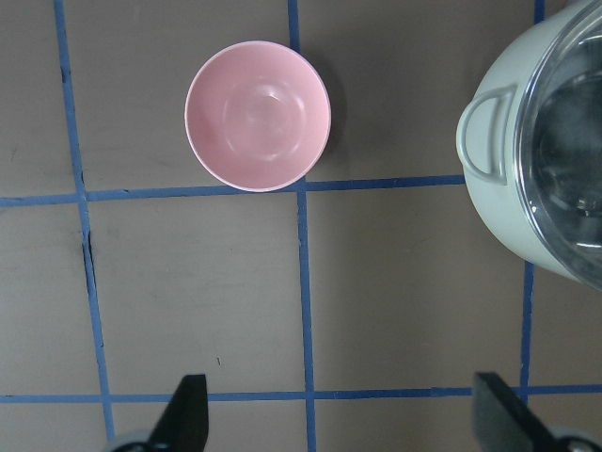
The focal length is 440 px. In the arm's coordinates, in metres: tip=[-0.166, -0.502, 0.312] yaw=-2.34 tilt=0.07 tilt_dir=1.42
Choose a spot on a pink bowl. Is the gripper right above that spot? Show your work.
Pink bowl: at (258, 105)
Where the gripper would land: (330, 239)
Offset right in the picture ~ -0.073 m
Offset up in the picture ~ 0.139 m
Picture right, in the arm's axes = (cos(yaw), sin(yaw)) = (cos(-2.34), sin(-2.34)) = (-0.696, -0.718)
Picture up, in the arm's axes = (-sin(yaw), cos(yaw)) = (0.718, -0.696)
Move = offset right * picture right + offset up * picture up = -0.073 * (-0.696, -0.718) + 0.139 * (0.718, -0.696) = (0.151, -0.044) m
Target = tip + move = (-0.166, -0.502) + (0.151, -0.044) = (-0.015, -0.546) m
Length of the move = sqrt(0.151**2 + (-0.044)**2) = 0.157 m
Lined up (within 0.02 m)? 0.157 >= 0.02, so no
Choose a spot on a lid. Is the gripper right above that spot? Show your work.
Lid: at (559, 124)
Where the gripper would land: (330, 239)
Offset right in the picture ~ 0.213 m
Offset up in the picture ~ 0.115 m
Picture right, in the arm's axes = (cos(yaw), sin(yaw)) = (cos(-2.34), sin(-2.34)) = (-0.696, -0.718)
Picture up, in the arm's axes = (-sin(yaw), cos(yaw)) = (0.718, -0.696)
Move = offset right * picture right + offset up * picture up = 0.213 * (-0.696, -0.718) + 0.115 * (0.718, -0.696) = (-0.066, -0.233) m
Target = tip + move = (-0.166, -0.502) + (-0.066, -0.233) = (-0.232, -0.735) m
Length of the move = sqrt((-0.066)**2 + (-0.233)**2) = 0.242 m
Lined up (within 0.02 m)? 0.242 >= 0.02, so no
